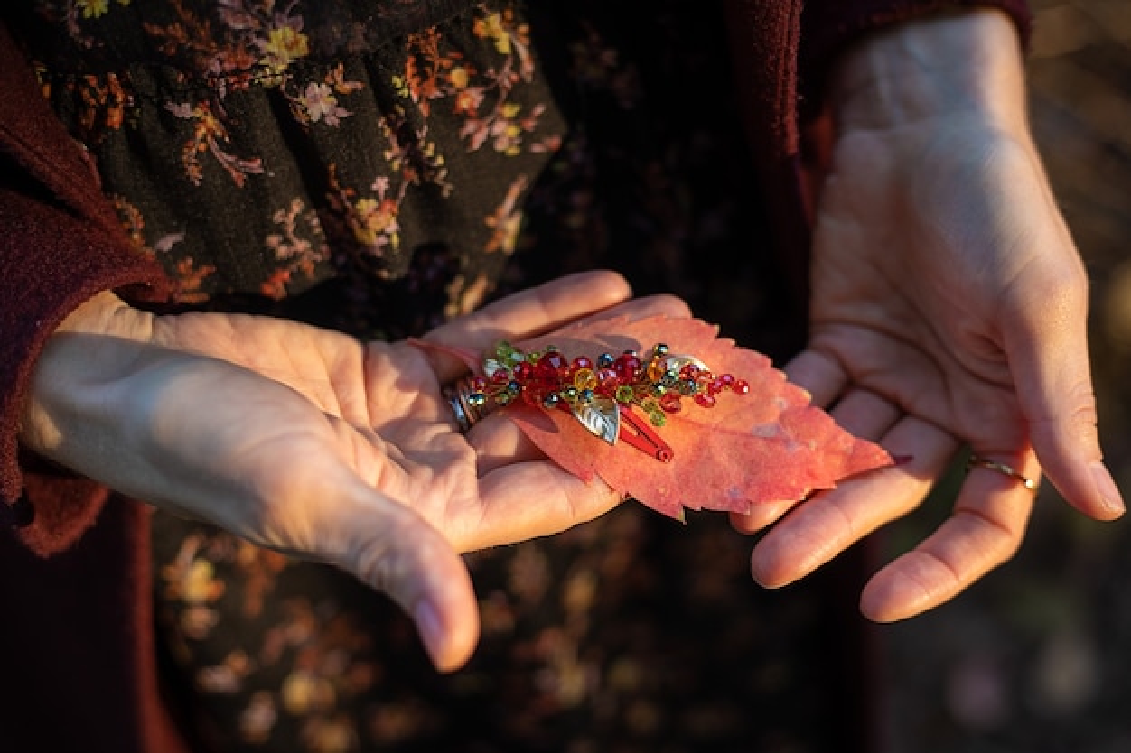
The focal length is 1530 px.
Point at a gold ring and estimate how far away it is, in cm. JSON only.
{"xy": [1000, 470], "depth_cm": 36.4}
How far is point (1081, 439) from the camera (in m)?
0.344
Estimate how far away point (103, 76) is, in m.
0.331
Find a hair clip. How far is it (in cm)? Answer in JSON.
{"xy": [600, 389], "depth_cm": 36.0}
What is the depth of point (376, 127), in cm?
34.1
